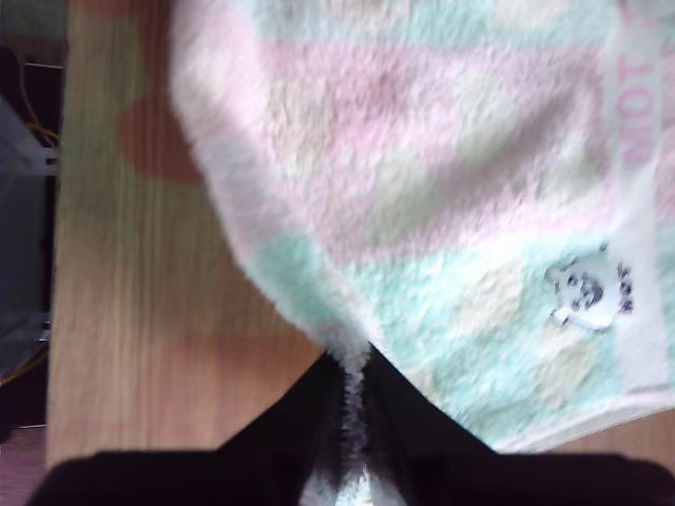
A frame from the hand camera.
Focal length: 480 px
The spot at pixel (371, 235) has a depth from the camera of 0.161 m.
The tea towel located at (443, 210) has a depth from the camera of 0.167 m.
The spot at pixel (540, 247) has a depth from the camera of 0.176 m.
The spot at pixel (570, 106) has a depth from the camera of 0.184 m.
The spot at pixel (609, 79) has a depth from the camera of 0.191 m.
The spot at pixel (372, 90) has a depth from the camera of 0.167 m.
